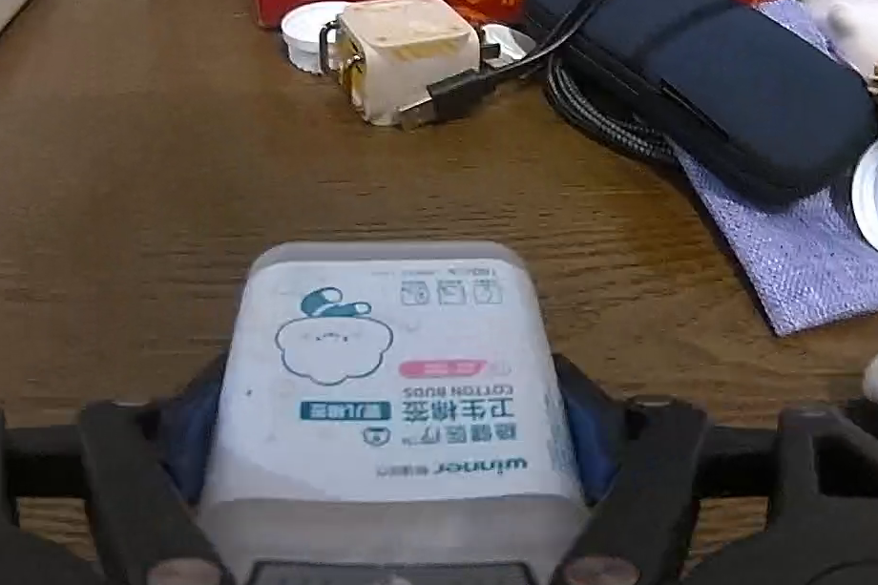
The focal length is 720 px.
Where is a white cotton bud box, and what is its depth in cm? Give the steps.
Location: (393, 366)
Edges: (216, 408), (566, 409)
Size in the image = sqrt((566 - 216)^2 + (409 - 408)^2) = 350 px
Physical size ≈ 5.7 cm
Depth = focal length * physical size / size in the image = 720 * 5.7 / 350 = 11.7 cm
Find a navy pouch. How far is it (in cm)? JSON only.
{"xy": [699, 71], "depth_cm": 21.8}
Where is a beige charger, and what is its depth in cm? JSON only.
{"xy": [403, 61], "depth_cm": 24.0}
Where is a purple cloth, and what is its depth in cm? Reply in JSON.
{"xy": [832, 261], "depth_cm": 18.7}
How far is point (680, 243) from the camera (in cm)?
20.7
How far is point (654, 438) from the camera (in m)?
0.09
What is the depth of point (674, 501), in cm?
7.2
